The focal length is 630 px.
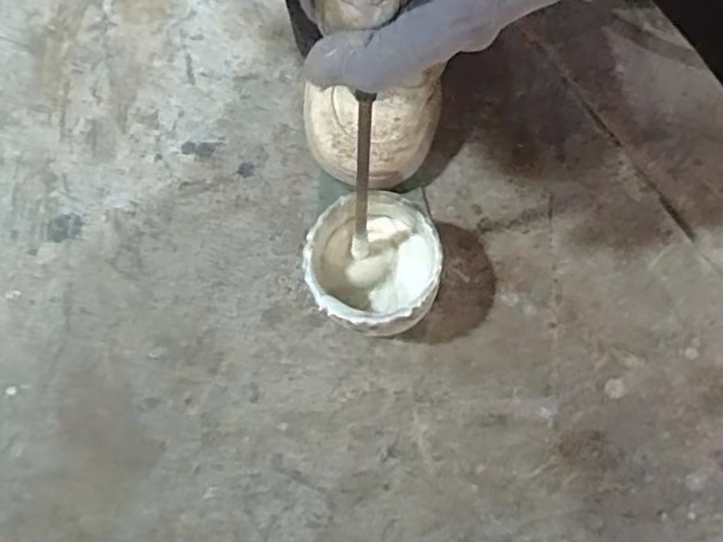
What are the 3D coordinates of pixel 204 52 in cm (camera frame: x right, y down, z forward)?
(-12.2, -17.0, 48.0)

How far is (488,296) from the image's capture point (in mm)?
416

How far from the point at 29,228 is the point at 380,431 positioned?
285mm

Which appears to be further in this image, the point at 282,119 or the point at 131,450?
the point at 282,119

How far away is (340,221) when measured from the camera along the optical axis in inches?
15.97

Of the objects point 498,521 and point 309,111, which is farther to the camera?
point 309,111

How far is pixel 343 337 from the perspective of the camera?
415 mm

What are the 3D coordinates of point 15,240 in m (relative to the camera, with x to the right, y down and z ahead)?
(-0.243, -0.022, 0.450)

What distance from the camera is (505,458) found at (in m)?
0.391

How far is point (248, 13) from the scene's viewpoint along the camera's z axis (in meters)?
0.488

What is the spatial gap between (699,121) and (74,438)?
0.475m

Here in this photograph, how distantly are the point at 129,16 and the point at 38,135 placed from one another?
0.119 m

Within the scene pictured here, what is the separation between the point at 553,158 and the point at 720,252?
0.128 metres

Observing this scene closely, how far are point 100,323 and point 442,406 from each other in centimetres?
23.3

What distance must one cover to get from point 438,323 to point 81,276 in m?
0.247

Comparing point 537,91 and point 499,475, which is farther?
point 537,91

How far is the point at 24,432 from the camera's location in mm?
416

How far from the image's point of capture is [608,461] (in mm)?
384

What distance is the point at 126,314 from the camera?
43.1 cm

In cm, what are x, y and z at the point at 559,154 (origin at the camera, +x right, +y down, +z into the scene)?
(14.2, -8.3, 43.8)

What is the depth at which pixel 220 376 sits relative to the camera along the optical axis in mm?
415
